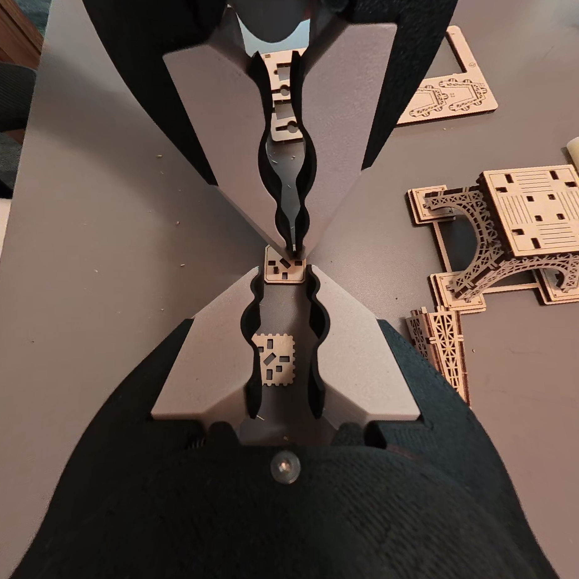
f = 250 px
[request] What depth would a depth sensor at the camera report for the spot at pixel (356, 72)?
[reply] 0.073 m
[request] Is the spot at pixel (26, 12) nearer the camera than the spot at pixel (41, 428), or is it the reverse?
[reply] the spot at pixel (41, 428)
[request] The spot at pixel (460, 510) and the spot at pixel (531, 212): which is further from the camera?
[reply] the spot at pixel (531, 212)
